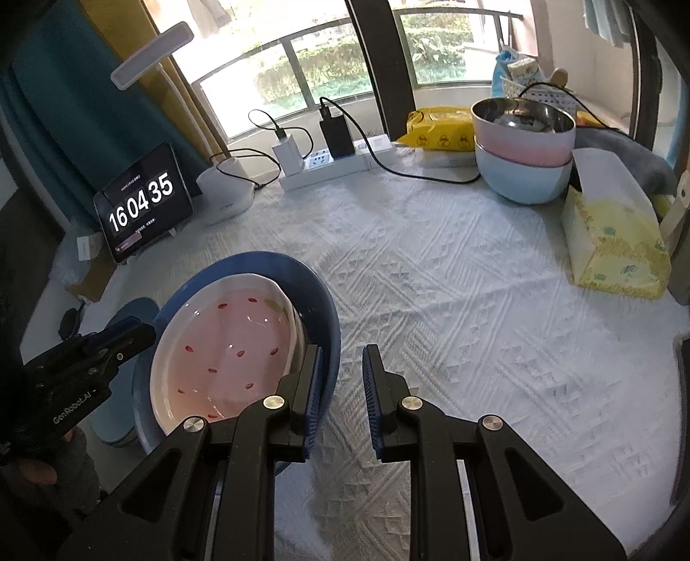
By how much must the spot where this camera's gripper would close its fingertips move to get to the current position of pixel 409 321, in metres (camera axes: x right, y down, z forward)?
(0.055, -0.004, 0.081)

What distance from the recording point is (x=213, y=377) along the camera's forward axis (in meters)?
0.185

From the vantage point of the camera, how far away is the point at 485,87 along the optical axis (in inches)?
52.21

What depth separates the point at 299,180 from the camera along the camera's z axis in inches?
15.54

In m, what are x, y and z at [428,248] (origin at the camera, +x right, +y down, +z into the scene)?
(0.085, -0.033, 0.251)

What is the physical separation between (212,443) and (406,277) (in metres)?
0.208

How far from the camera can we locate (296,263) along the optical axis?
0.166m

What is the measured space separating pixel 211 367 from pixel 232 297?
0.203ft

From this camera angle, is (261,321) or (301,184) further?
(301,184)

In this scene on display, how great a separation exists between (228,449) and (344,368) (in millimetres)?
144

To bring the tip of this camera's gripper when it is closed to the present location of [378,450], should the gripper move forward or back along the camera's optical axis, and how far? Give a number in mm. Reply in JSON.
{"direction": "back", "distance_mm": 62}

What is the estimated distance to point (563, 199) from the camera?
0.224 metres

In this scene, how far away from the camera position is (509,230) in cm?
23.1

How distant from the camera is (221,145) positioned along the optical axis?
0.451 meters

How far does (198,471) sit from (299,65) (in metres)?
2.052

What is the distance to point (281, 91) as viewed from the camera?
1.530m

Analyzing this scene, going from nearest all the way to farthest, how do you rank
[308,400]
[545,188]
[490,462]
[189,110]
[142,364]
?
1. [490,462]
2. [308,400]
3. [142,364]
4. [545,188]
5. [189,110]

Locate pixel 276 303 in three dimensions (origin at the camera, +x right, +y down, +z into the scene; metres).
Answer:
(-0.042, 0.014, 0.167)

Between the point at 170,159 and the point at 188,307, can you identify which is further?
the point at 170,159

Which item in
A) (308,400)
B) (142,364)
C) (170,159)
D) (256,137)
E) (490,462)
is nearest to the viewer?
(490,462)

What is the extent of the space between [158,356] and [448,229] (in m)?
0.287

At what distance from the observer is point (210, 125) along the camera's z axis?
0.410 m

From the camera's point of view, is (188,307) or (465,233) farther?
(465,233)

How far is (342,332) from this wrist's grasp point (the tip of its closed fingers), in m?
0.094

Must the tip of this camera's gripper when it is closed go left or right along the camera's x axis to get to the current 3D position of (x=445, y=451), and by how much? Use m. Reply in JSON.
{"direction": "right", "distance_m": 0.027}

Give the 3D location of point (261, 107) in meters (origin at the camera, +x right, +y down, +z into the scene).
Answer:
(-0.602, -1.314, 1.627)

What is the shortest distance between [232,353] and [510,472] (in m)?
0.199
